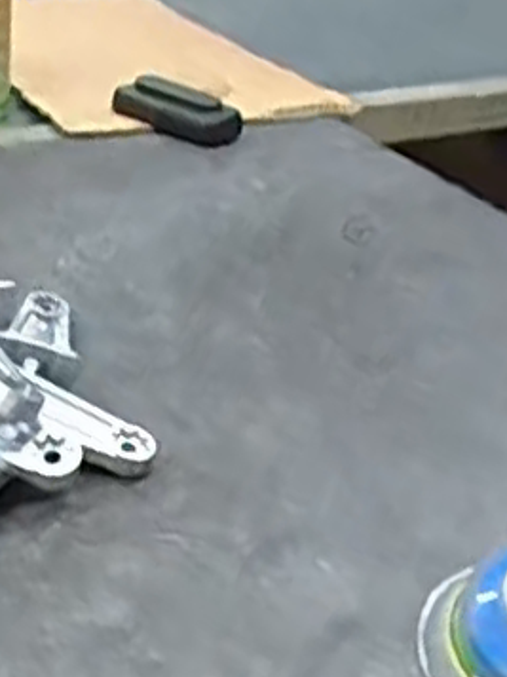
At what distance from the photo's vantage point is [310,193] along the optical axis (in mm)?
819

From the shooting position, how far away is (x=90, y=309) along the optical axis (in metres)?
0.639

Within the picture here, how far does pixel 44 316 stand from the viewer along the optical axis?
608 mm

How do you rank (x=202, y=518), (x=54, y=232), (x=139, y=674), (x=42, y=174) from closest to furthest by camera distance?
(x=139, y=674) < (x=202, y=518) < (x=54, y=232) < (x=42, y=174)

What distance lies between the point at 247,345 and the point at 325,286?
11.3cm

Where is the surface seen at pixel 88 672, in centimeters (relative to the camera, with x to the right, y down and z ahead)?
(-6.2, 12.4, 40.9)

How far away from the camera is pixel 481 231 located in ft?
2.623

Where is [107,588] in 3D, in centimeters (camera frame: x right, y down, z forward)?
(-6.0, 10.2, 44.8)

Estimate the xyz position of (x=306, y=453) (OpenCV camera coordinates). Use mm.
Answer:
(26, 56, 540)

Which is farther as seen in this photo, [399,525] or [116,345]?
[116,345]

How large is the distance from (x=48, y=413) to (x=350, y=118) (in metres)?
0.578

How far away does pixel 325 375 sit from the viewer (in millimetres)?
598

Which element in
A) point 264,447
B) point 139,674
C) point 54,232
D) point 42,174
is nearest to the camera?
point 139,674

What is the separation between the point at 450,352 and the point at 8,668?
0.324 metres

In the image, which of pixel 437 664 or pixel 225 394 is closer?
pixel 437 664

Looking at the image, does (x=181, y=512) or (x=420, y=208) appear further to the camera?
(x=420, y=208)

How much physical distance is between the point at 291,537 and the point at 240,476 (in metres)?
0.045

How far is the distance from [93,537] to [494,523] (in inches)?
7.41

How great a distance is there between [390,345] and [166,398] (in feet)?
0.479

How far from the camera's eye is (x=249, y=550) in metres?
0.479

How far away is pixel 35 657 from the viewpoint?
0.411m

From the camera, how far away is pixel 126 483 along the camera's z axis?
1.658 feet

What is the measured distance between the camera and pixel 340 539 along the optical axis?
0.492 metres
